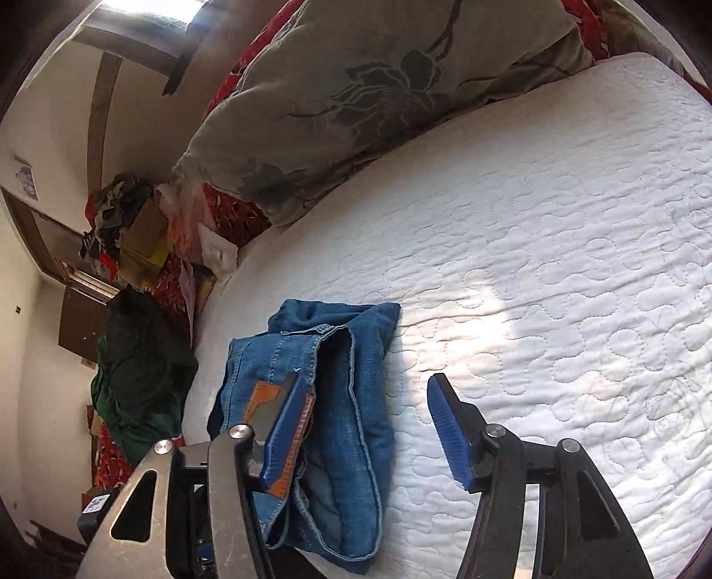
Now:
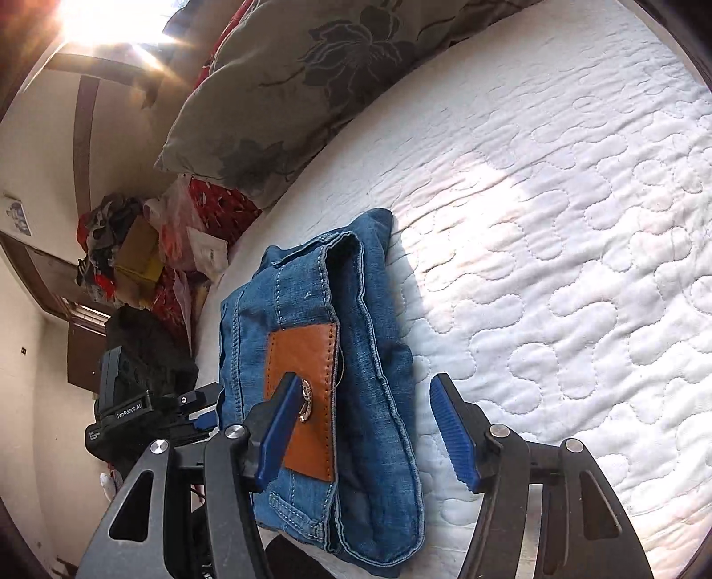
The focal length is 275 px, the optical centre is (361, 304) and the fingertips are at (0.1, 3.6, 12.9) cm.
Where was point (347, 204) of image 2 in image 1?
[363, 275]
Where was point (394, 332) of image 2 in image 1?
[380, 415]
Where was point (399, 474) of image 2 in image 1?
[367, 505]
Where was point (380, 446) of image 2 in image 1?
[354, 486]
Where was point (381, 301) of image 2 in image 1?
[370, 390]
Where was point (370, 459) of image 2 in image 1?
[346, 494]
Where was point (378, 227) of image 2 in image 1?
[382, 322]
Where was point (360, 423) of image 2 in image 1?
[340, 470]
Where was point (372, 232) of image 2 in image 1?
[374, 328]
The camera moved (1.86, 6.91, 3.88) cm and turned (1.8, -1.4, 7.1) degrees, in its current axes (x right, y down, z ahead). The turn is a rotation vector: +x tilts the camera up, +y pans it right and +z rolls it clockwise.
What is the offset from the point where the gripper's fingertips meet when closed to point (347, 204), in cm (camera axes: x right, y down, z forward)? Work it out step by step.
Same point in image 1: (363, 275)
Lens distortion: too large to triangulate
Depth by eye ≈ 24.6 cm
Right of the camera ≈ -1.3 cm
Down from the camera ≈ -9.5 cm
Offset = (right, down, depth) − fingertips = (-1.3, -9.5, 24.6) − (0.1, 3.6, 12.9) = (-1.4, -13.1, 11.7) cm
Is that point where the fingertips would close? no
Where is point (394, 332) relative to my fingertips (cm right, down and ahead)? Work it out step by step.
Same point in image 1: (380, 415)
Lens distortion: too large to triangulate
Depth by eye ≈ 14.6 cm
Right of the camera = (x − centre x) × depth ÷ focal length = (394 − 361) × 14.6 ÷ 275 = 1.8 cm
Down from the camera = (y − centre y) × depth ÷ focal length = (332 − 304) × 14.6 ÷ 275 = 1.5 cm
Offset = (right, down, depth) − fingertips = (1.8, 1.5, 14.6) − (0.1, 3.6, 12.9) = (1.7, -2.1, 1.7) cm
Is that point where the fingertips would close? no
